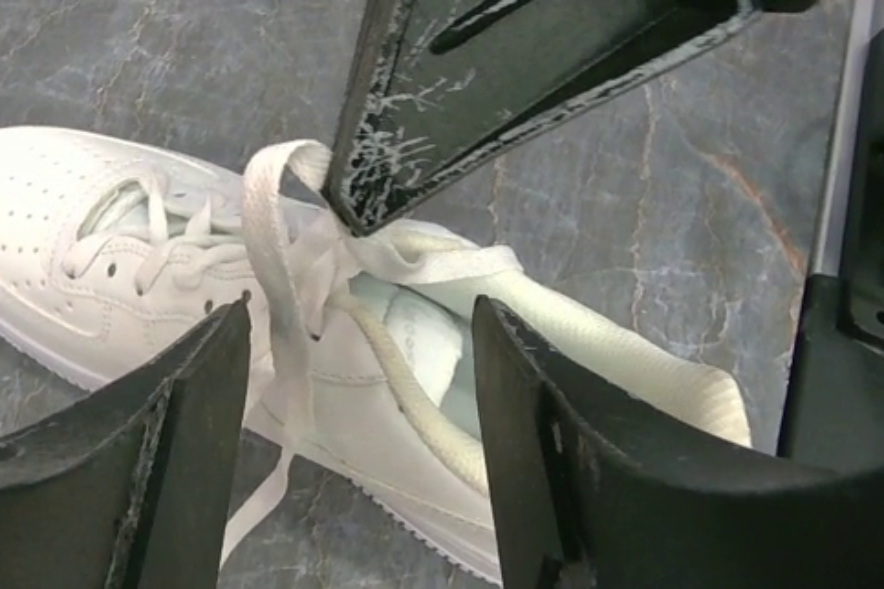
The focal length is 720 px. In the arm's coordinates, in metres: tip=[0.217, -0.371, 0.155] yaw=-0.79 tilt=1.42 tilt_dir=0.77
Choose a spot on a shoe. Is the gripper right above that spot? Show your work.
Shoe: pixel (92, 246)
Where the gripper would land: (354, 367)
Offset right in the picture ≈ -0.079 m
Offset up in the picture ≈ 0.048 m
Picture right, in the arm's axes = (cos(yaw), sin(yaw)) = (cos(-0.79), sin(-0.79)) = (0.704, -0.710)
Picture up, in the arm's axes = (-sin(yaw), cos(yaw)) = (0.710, 0.704)
Move = offset right * picture right + offset up * picture up = -0.079 * (0.704, -0.710) + 0.048 * (0.710, 0.704) = (-0.022, 0.090) m
Goal = tip + move = (0.217, -0.371) + (-0.022, 0.090) = (0.195, -0.281) m
Length of the move = sqrt((-0.022)^2 + 0.090^2) = 0.093 m
Lined up (within 0.02 m)? 0.093 >= 0.02, so no
